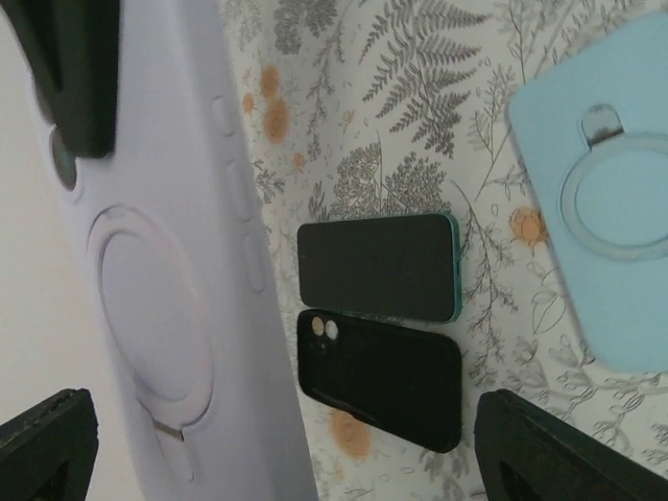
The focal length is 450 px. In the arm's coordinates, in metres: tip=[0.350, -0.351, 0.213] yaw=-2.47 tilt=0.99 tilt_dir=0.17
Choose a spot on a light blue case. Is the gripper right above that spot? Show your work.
Light blue case: at (633, 198)
Where the gripper would land: (287, 412)
Error right in the picture ≈ 0.005 m
Error up in the picture ≈ 0.052 m
Picture right, in the arm's axes = (cos(yaw), sin(yaw)) = (cos(-2.47), sin(-2.47)) = (-0.783, -0.622)
Picture up, in the arm's axes = (-sin(yaw), cos(yaw)) = (0.622, -0.783)
Move = error right * picture right + error up * picture up = 0.005 * (-0.783, -0.622) + 0.052 * (0.622, -0.783) = (0.028, -0.044) m
New position = tip + move = (0.350, -0.351) + (0.028, -0.044) = (0.378, -0.395) m
Length of the move = sqrt(0.028^2 + (-0.044)^2) = 0.052 m
Lined up (within 0.02 m)? 0.052 >= 0.02, so no
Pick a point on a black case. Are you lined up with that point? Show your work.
Black case: at (382, 376)
Where the gripper would land: (287, 412)
Error right in the picture ≈ -0.146 m (as if seen from straight overhead; perspective puts the point's pixel right of the landing spot)
Error up in the picture ≈ -0.064 m (as if seen from straight overhead; perspective puts the point's pixel above the landing spot)
Picture right, in the arm's axes = (cos(yaw), sin(yaw)) = (cos(-2.47), sin(-2.47)) = (-0.783, -0.622)
Picture up, in the arm's axes = (-sin(yaw), cos(yaw)) = (0.622, -0.783)
Move = error right * picture right + error up * picture up = -0.146 * (-0.783, -0.622) + (-0.064) * (0.622, -0.783) = (0.075, 0.141) m
New position = tip + move = (0.350, -0.351) + (0.075, 0.141) = (0.425, -0.210) m
Length of the move = sqrt(0.075^2 + 0.141^2) = 0.160 m
Lined up (within 0.02 m)? 0.160 >= 0.02, so no
